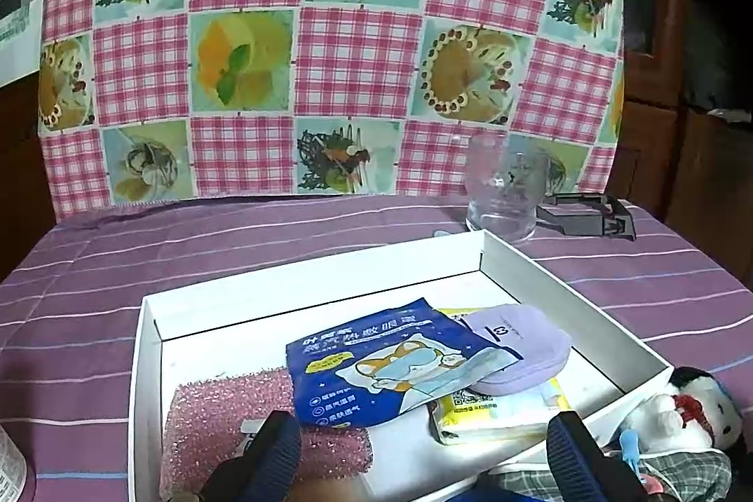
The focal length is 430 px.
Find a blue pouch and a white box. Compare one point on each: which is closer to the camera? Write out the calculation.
Blue pouch: pixel (375, 367), depth: about 20.1 cm
White box: pixel (231, 325), depth: about 28.0 cm
Comparison: 20.1 < 28.0
Closer: blue pouch
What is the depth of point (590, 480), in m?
0.083
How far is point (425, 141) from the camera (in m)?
0.471
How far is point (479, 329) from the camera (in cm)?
22.8
